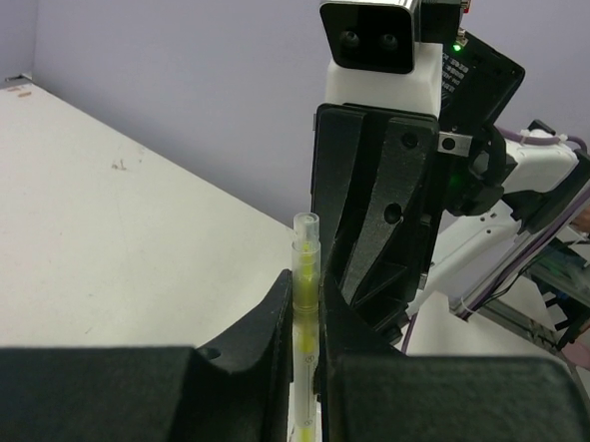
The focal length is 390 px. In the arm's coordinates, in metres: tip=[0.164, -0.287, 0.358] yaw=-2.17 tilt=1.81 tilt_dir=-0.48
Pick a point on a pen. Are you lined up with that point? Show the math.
Pen: at (304, 250)
Where the gripper would land if lowered straight down: (304, 295)
Gap right in the picture ≈ -0.007 m
Gap up in the picture ≈ 0.005 m
Picture right, in the arm's axes = (cos(yaw), sin(yaw)) = (cos(-2.17), sin(-2.17)) = (-0.564, -0.826)
Picture up, in the arm's axes = (-sin(yaw), cos(yaw)) = (0.826, -0.564)
Move = gap right × picture right + gap up × picture up = -0.007 × (-0.564, -0.826) + 0.005 × (0.826, -0.564) = (0.008, 0.003) m
New position = tip + move = (0.164, -0.287) + (0.008, 0.003) = (0.172, -0.284) m
Length of the move = √(0.008² + 0.003²) = 0.009 m
Lined up (within 0.02 m)? 0.009 < 0.02, so yes
